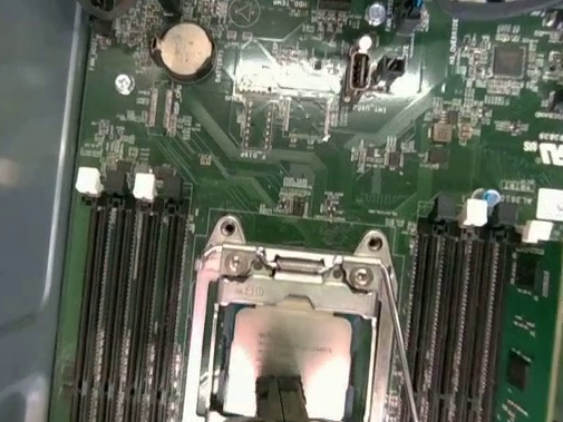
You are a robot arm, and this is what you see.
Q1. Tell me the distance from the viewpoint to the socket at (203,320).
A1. 16.6 cm

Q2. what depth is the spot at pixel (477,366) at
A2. 16.7 cm

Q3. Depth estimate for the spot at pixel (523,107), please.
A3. 17.4 cm

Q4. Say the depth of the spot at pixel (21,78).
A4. 13.2 cm

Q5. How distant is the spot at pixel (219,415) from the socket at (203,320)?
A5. 3.5 cm

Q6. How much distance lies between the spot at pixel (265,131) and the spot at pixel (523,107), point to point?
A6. 9.8 cm

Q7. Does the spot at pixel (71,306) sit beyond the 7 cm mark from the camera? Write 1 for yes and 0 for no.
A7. 1

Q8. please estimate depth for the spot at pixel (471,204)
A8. 15.4 cm

